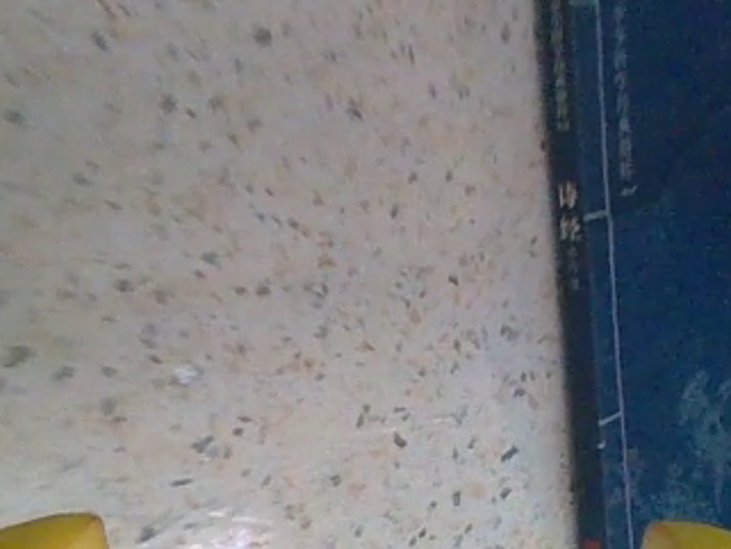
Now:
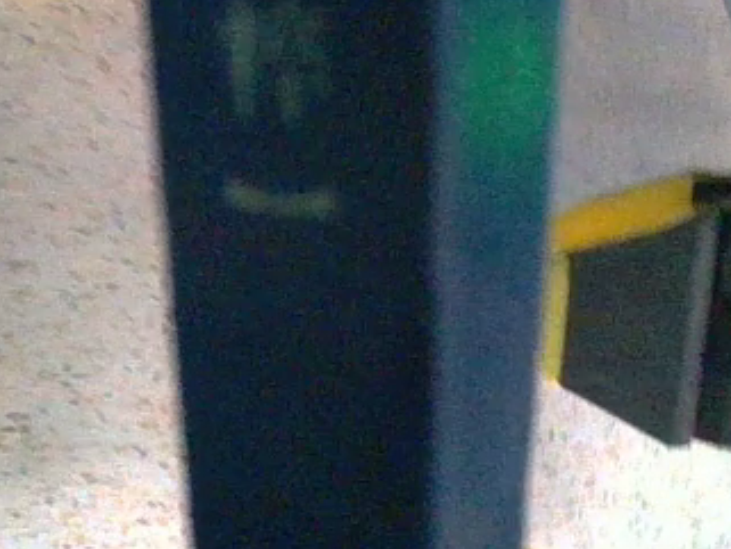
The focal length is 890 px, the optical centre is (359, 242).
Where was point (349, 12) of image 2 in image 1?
moved
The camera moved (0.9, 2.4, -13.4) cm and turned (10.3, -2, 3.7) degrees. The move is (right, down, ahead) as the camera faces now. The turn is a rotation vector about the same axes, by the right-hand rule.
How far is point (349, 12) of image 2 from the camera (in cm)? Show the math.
In image 1: it moved, so can't triangulate
Depth by eye ≈ 3.6 cm
